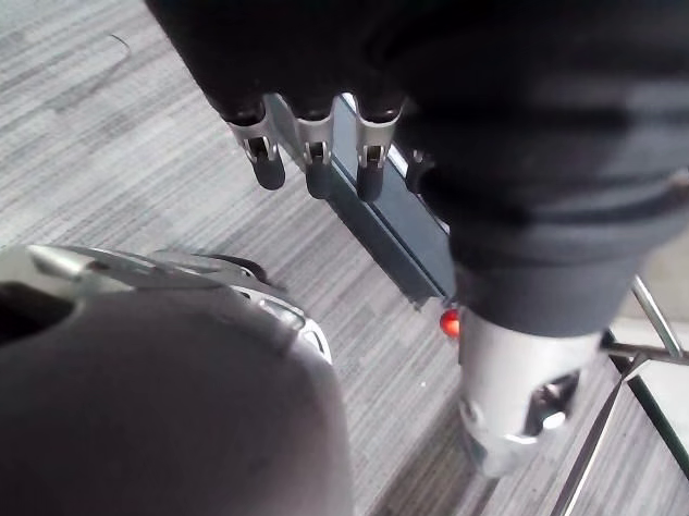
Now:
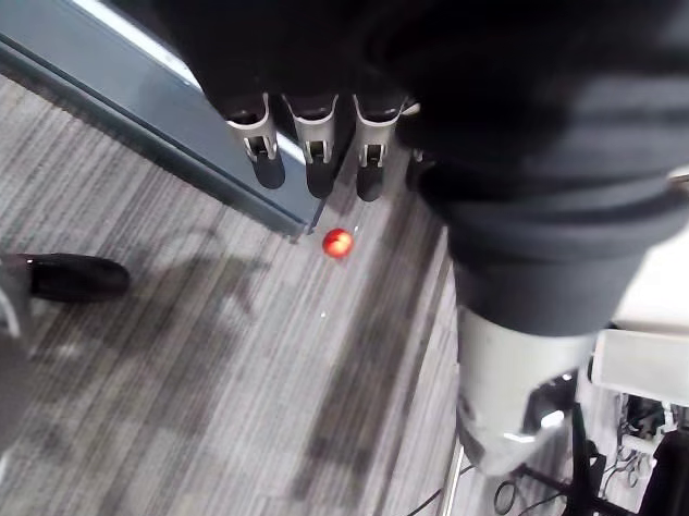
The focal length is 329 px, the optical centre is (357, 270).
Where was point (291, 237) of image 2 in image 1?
[416, 304]
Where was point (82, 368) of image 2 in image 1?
hidden
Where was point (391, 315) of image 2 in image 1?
hidden
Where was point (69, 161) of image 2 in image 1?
[285, 200]
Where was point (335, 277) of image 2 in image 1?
[443, 352]
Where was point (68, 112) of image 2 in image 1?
[296, 167]
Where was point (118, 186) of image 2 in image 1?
[308, 227]
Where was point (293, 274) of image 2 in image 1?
[409, 337]
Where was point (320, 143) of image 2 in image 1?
on the gripper
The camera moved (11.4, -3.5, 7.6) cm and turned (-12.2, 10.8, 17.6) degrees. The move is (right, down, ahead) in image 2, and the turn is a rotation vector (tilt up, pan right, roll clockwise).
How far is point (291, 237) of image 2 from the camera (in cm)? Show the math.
Same point in image 1: (416, 304)
Lens distortion: small
Without the rotation = (416, 304) rotated by (12.2, -10.8, -17.6) degrees = (351, 225)
Parallax in x = 351 - 291 = 60 px
Pixels from centre = 351 - 357 = -6 px
Depth = (focal length * move right - pixels from centre * move ahead) / parallax = (329 * 11.4 - (-6) * 7.6) / 60 = (3750.6 - (-45.6)) / 60 = 3796.2 / 60 = 63.3 cm
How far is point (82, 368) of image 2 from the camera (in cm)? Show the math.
Same point in image 1: hidden, so can't triangulate
Depth by eye ~ 47.2 cm
